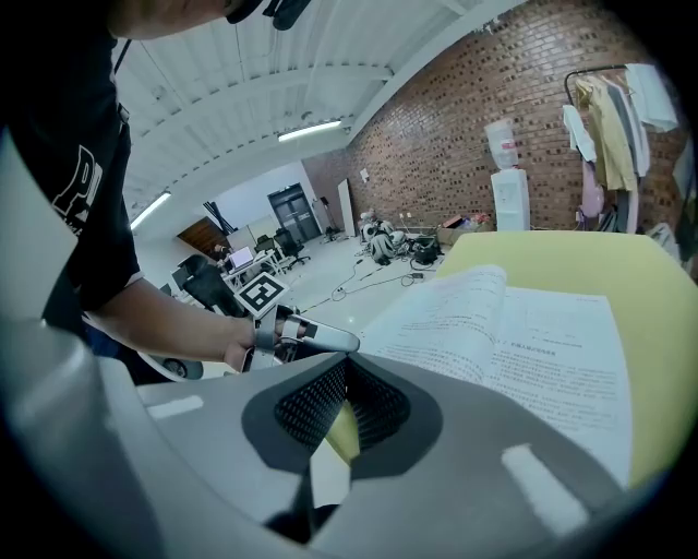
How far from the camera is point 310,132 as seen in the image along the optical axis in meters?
2.88

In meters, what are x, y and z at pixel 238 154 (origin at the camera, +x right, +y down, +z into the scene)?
(-2.144, -2.360, 2.458)

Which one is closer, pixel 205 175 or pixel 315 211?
pixel 205 175

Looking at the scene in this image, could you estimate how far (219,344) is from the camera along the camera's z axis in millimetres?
189

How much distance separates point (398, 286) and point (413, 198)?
194.2 cm

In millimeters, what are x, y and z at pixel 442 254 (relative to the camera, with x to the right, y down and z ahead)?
(1196, -251, 1913)

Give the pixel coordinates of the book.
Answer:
[522,340]

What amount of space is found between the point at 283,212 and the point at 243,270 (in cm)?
481.0

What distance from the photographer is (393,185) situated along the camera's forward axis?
3.02 meters

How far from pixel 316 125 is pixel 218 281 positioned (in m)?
2.88

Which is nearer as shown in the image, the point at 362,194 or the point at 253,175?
the point at 253,175

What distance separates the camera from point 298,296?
2493 mm

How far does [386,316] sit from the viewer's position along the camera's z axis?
0.878 feet

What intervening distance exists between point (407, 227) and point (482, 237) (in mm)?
3151

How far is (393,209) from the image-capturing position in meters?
3.41

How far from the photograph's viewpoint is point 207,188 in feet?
8.75

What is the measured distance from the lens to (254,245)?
5.37m

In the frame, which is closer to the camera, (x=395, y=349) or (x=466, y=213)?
(x=395, y=349)
